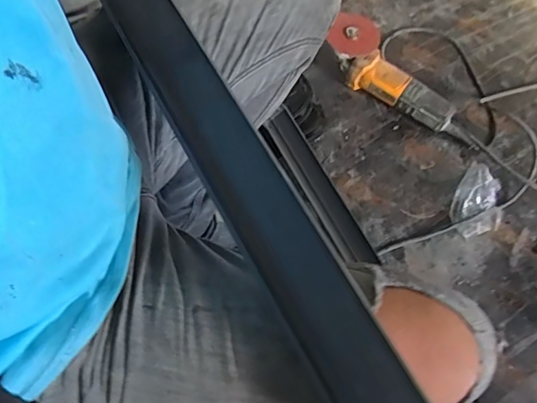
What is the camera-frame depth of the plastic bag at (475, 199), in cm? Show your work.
Opposite edges: (475, 160), (475, 236)
Physical size parallel to the image plane ≈ 13.7 cm
Size in pixels = 236 − 160 = 76 px
Focal length ≈ 450 px
Depth = focal length × physical size / size in pixels = 450 × 13.7 / 76 = 81.1 cm
